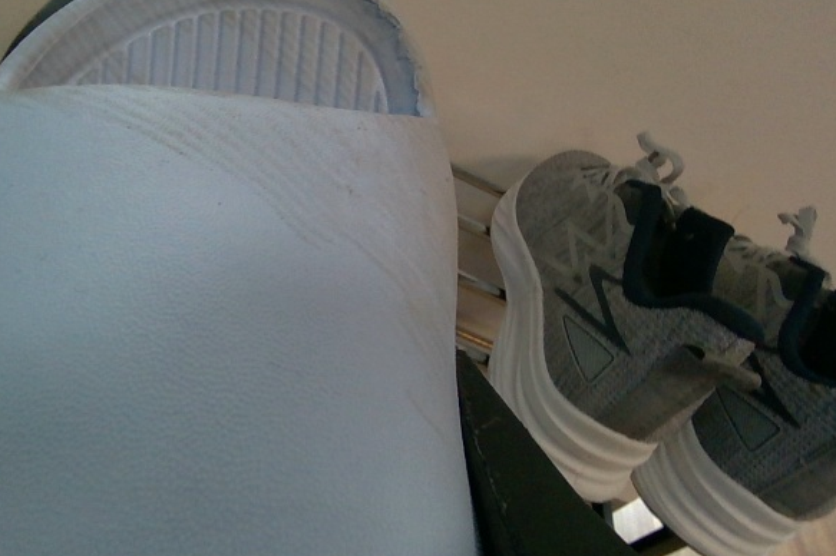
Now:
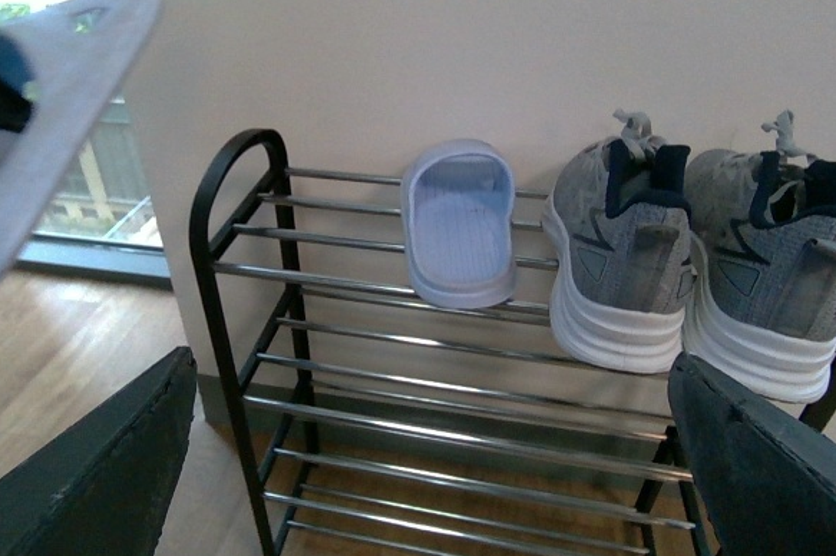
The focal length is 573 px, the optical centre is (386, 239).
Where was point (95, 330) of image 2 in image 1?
out of view
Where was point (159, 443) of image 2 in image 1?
on the gripper
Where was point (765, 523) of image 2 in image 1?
on the gripper
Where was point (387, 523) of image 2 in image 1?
hidden
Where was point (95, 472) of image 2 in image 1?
on the gripper
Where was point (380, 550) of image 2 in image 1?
hidden
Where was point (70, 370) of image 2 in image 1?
out of view
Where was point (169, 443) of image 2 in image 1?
on the gripper
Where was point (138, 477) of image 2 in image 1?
on the gripper
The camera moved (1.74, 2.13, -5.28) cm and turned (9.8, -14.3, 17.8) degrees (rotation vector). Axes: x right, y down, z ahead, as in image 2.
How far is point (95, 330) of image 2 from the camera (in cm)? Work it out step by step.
Match in image 1: out of view, so can't triangulate
Estimated depth ≈ 126.6 cm
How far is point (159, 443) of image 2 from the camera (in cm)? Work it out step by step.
Match in image 1: it moves with the camera, so can't triangulate
Estimated depth ≈ 8.5 cm
